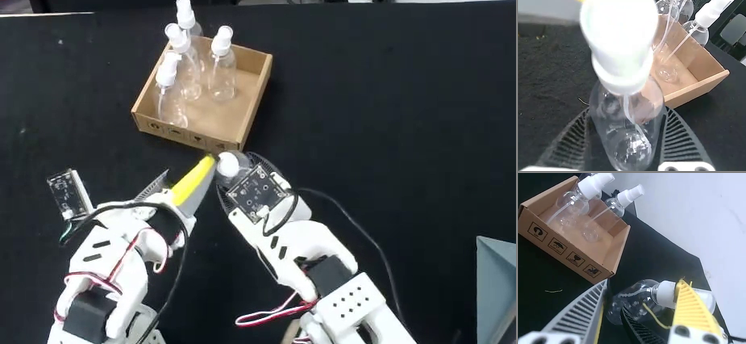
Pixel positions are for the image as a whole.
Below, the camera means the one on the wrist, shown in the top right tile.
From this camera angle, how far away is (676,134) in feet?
0.325

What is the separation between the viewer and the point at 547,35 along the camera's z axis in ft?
0.956

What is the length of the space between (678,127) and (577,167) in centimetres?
5.6

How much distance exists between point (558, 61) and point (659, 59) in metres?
0.165

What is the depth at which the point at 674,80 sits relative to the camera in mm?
299

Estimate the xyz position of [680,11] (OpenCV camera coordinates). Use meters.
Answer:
(0.071, -0.108, 0.271)

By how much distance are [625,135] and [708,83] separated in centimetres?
17.8

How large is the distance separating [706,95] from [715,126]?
5.6 centimetres

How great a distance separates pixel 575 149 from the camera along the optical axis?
9.4 centimetres

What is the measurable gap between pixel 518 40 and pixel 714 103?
1.033 feet

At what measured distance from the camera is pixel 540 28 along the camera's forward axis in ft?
0.354

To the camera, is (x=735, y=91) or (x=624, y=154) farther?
(x=735, y=91)

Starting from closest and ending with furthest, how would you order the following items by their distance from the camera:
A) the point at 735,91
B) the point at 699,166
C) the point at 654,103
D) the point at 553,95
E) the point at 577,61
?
the point at 699,166 < the point at 654,103 < the point at 553,95 < the point at 577,61 < the point at 735,91

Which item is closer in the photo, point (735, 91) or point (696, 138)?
point (696, 138)

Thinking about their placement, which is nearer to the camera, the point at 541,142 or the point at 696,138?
the point at 696,138

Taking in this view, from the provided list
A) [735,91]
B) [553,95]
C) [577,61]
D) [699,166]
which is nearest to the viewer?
[699,166]

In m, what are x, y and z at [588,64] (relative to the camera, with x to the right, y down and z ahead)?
(-0.065, -0.032, 0.277)

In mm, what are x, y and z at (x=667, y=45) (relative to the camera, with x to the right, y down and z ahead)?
(56, -64, 293)

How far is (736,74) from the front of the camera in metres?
0.359

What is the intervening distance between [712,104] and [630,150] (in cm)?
21.9

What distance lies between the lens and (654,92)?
0.106 m

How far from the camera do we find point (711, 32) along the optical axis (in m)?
0.588

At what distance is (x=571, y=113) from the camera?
0.726 feet
